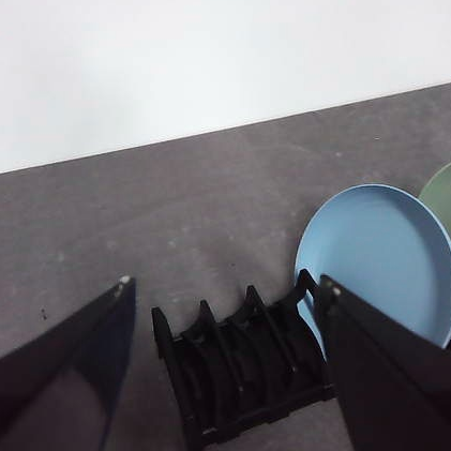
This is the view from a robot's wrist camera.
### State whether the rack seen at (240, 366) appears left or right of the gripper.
right

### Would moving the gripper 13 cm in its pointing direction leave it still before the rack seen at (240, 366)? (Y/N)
Y

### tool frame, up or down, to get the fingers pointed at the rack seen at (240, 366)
down

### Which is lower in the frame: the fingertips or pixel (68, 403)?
pixel (68, 403)

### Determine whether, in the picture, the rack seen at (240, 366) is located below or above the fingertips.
below

